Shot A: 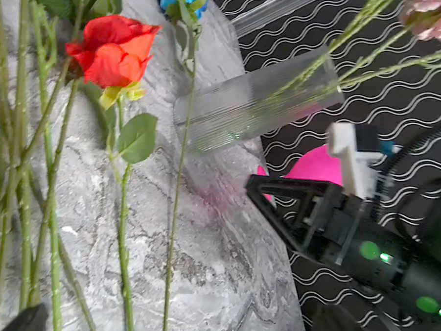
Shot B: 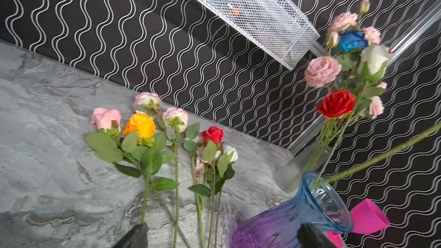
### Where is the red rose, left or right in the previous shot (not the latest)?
left

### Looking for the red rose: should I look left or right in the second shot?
right

